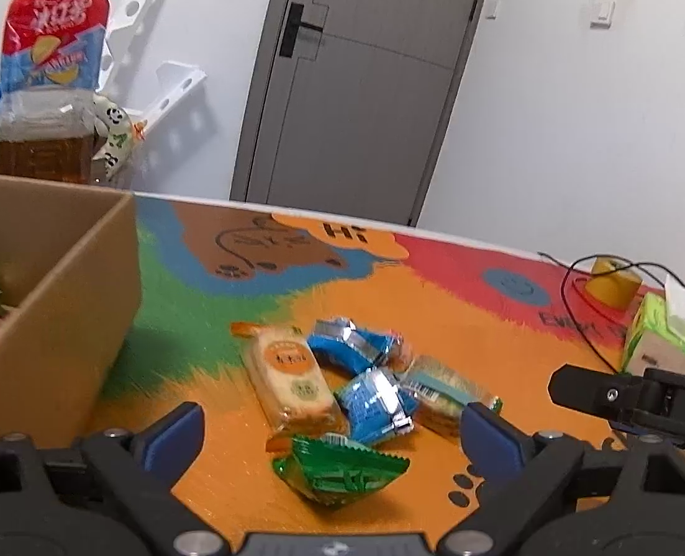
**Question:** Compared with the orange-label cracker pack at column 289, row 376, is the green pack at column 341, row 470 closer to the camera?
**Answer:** yes

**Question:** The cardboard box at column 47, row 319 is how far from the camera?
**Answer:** 0.5 ft

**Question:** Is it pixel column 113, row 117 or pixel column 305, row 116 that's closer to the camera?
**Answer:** pixel column 113, row 117

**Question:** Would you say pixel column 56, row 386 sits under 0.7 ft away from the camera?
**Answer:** yes

